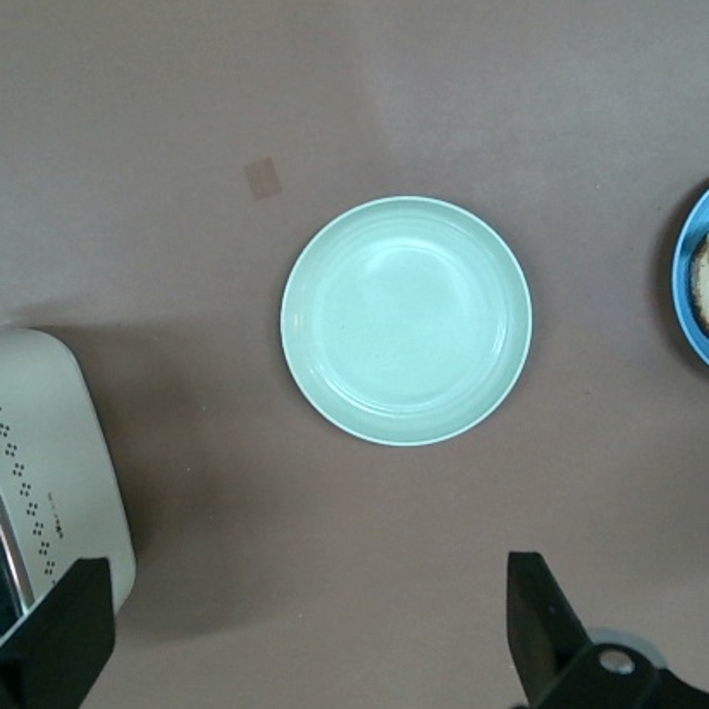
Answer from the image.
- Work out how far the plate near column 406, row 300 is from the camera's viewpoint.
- ~21.4 inches.
